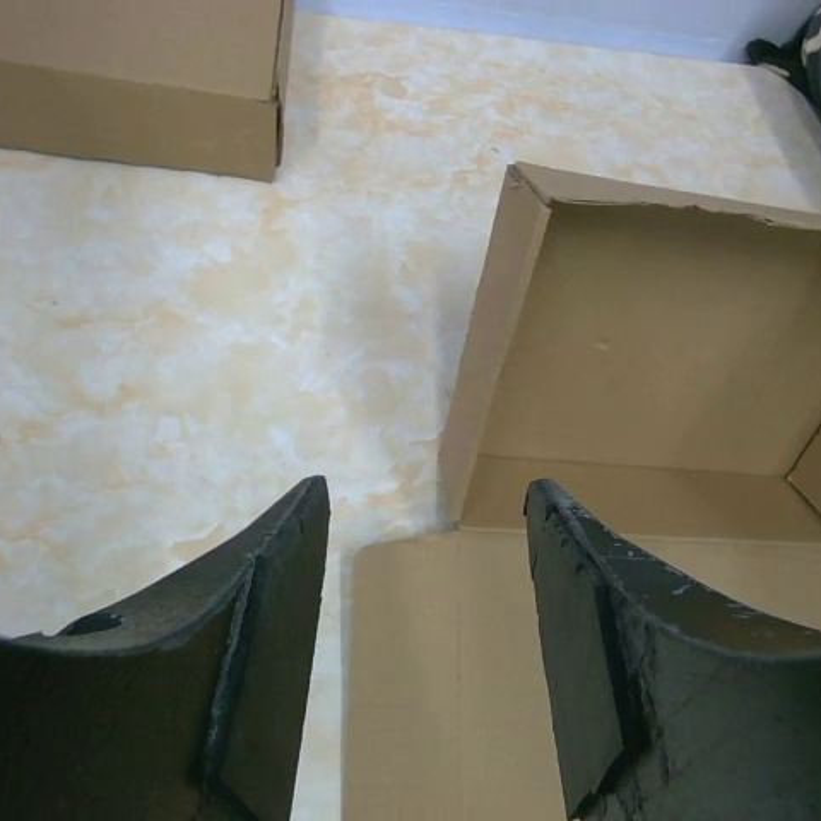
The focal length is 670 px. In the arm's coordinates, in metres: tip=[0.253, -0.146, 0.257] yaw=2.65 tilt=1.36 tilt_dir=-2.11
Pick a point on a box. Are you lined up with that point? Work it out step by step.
Box: at (166, 84)
Going straight down, the gripper lands at: (348, 651)
Gap right in the image ≈ -0.142 m
Gap up in the image ≈ 0.322 m
Image right, in the arm's axes = (cos(yaw), sin(yaw)) = (cos(2.65), sin(2.65)) = (-0.882, 0.472)
Image up, in the arm's axes = (-sin(yaw), cos(yaw)) = (-0.472, -0.882)
Move = gap right * image right + gap up * image up = -0.142 * (-0.882, 0.472) + 0.322 * (-0.472, -0.882) = (-0.027, -0.351) m
Target = tip + move = (0.253, -0.146) + (-0.027, -0.351) = (0.226, -0.497) m
Distance to move = sqrt((-0.027)^2 + (-0.351)^2) = 0.352 m
Lined up (within 0.02 m)? 0.352 >= 0.02, so no
